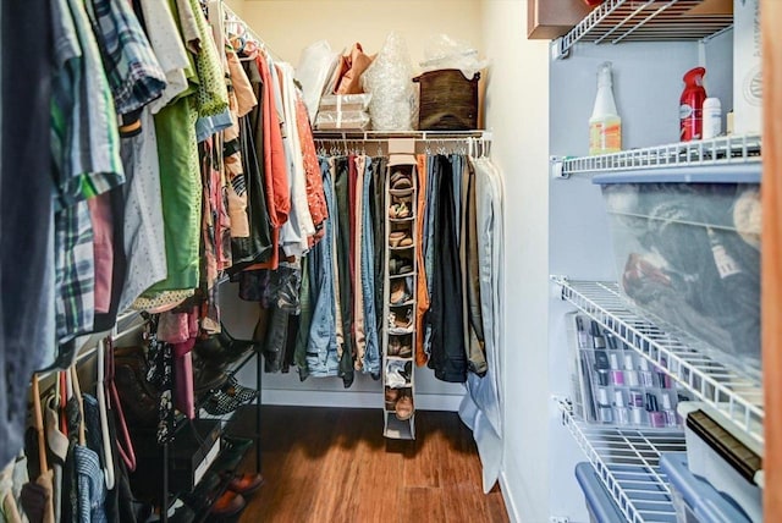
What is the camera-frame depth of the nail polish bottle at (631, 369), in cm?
117.1
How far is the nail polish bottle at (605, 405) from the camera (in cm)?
115.8
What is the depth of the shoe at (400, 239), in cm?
240.0
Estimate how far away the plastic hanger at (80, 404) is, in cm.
118.8
